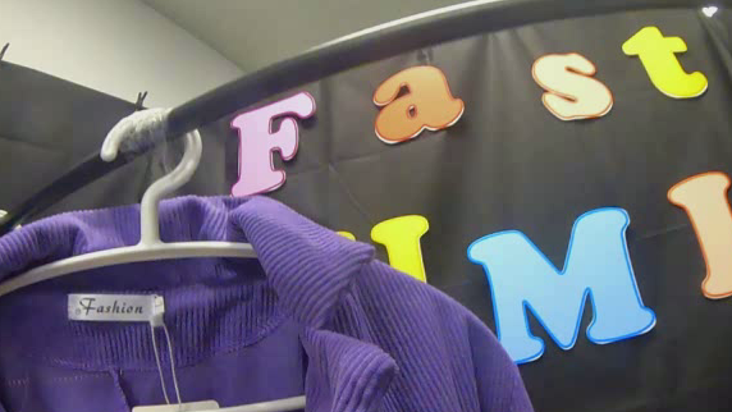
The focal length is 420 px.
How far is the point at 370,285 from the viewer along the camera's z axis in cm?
21.1

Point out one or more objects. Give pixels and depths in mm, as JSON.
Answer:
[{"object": "rail", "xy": [456, 23], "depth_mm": 160}]

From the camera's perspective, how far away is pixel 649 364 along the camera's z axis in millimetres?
630

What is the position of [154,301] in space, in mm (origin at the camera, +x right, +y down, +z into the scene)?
(-116, 56, 196)

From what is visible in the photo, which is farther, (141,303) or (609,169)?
(609,169)

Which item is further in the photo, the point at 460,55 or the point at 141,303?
the point at 460,55

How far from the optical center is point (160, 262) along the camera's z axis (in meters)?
0.21

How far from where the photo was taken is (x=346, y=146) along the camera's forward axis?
101.3 centimetres

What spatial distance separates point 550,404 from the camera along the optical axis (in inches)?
26.80

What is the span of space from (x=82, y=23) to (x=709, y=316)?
3041 mm

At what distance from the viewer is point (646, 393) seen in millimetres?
614

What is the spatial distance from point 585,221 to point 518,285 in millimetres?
204

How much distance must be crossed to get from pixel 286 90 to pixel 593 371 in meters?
0.81

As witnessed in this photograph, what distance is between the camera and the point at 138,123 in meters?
0.21

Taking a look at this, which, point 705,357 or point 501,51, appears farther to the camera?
point 501,51

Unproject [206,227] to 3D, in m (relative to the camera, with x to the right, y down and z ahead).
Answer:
(-0.092, 0.012, 0.224)

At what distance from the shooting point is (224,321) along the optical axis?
0.21 m

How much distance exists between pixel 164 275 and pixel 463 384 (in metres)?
0.18
